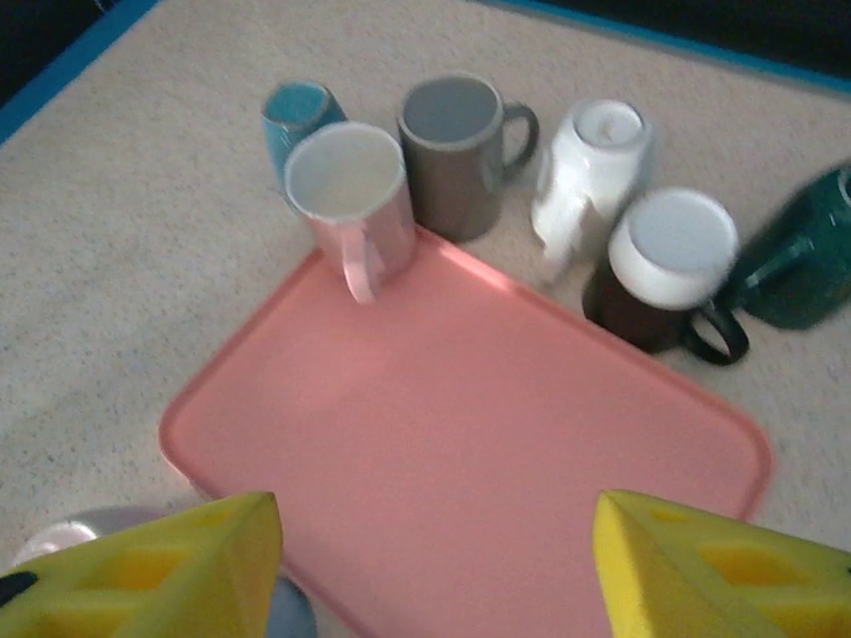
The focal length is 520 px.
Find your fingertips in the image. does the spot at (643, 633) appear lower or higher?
lower
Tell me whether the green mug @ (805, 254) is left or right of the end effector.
right
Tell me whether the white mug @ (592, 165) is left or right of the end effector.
right
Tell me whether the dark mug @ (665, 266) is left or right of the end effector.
right
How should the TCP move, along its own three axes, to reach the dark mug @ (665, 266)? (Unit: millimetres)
right by 141 millimetres / down by 35 millimetres / forward by 228 millimetres
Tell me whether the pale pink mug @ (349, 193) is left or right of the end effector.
left
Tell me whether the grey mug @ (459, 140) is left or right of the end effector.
right
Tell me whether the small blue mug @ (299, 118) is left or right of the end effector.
left
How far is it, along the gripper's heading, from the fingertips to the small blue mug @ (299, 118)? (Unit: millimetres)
349 millimetres
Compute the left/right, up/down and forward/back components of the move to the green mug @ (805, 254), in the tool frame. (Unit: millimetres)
right by 238 millimetres / down by 33 millimetres / forward by 247 millimetres
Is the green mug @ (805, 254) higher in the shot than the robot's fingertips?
yes
